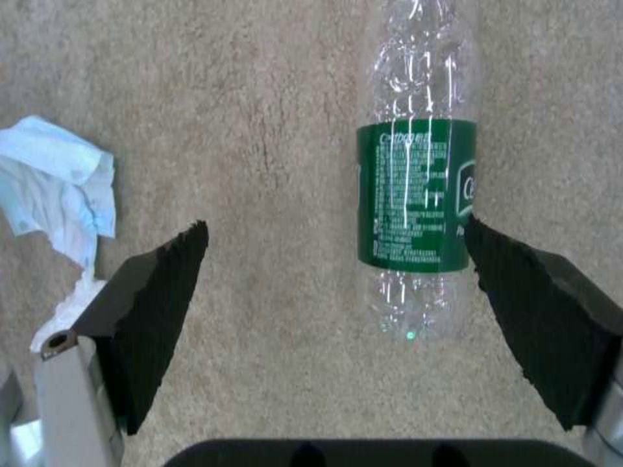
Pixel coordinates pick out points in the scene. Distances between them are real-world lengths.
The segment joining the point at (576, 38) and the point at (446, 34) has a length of 2.9 inches.
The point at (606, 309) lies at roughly 2.9 inches from the camera.
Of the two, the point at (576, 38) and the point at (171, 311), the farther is the point at (576, 38).
